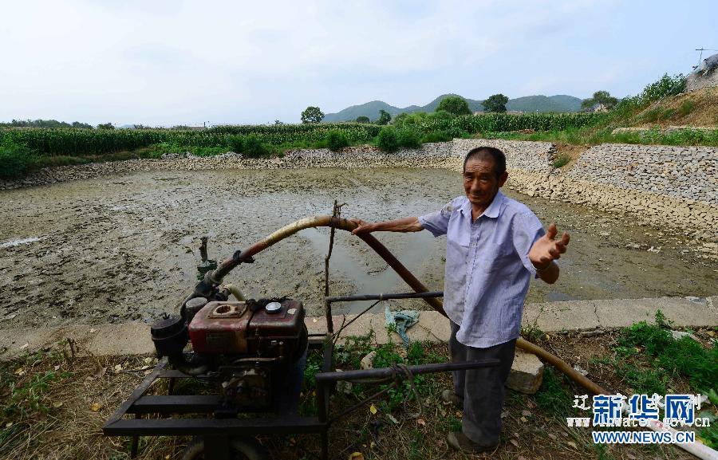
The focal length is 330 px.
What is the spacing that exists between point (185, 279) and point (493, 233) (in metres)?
5.93

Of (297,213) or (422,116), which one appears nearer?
(297,213)

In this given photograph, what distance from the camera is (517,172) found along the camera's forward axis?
17516mm

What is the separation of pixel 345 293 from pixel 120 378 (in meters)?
3.32

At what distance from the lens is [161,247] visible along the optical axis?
25.5 feet

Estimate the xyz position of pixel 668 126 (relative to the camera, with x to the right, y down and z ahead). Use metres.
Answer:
(15.70, -5.27, 16.75)

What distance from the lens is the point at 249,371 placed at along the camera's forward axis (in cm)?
201

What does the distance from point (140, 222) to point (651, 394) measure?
37.5ft

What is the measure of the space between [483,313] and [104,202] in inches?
574

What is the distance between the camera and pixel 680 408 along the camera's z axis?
2549 mm

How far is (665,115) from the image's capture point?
58.3ft

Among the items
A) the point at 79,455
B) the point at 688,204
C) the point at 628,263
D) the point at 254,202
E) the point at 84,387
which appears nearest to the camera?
the point at 79,455

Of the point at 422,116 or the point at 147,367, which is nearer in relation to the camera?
the point at 147,367

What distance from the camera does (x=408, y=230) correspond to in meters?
2.52

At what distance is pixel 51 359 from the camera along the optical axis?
10.5 ft

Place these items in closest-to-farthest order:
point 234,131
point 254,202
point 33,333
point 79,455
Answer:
point 79,455
point 33,333
point 254,202
point 234,131

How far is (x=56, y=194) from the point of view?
13891mm

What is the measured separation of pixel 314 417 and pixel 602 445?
80.8 inches

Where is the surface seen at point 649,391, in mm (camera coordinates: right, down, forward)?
(2390, 1324, 2711)

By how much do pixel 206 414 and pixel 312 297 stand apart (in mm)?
2781

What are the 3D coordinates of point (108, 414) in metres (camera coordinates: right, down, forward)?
(-1.99, 1.47, 2.63)

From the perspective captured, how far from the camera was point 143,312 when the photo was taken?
201 inches

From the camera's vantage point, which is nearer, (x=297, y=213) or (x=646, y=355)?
(x=646, y=355)
